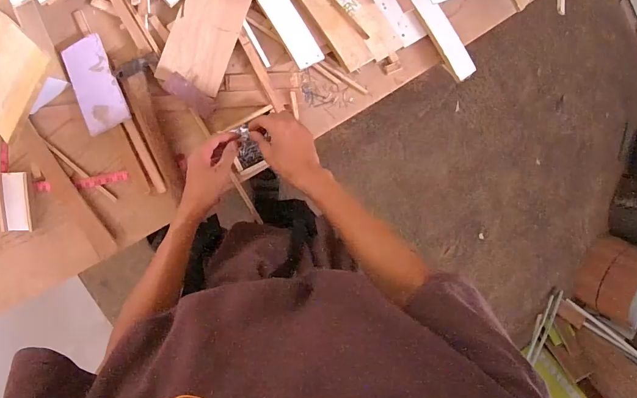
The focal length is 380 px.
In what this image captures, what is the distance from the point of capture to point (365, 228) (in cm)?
53.1

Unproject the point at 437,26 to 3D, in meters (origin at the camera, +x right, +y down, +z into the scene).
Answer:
(0.254, -0.326, 0.665)

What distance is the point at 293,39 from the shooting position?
643 millimetres

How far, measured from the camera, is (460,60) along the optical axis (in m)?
0.70

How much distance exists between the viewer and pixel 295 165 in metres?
0.55

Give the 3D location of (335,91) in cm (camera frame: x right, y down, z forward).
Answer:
(3.8, -20.5, 70.6)

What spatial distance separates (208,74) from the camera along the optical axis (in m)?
0.63

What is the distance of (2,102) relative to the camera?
0.46m

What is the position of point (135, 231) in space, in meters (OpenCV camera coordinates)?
(-0.350, 0.070, 0.666)

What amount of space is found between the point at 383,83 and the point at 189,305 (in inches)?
21.86

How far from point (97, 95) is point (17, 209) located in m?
0.31

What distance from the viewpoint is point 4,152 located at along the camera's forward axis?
23.53 inches

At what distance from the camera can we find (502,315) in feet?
5.34

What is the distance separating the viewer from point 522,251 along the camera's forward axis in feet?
5.37
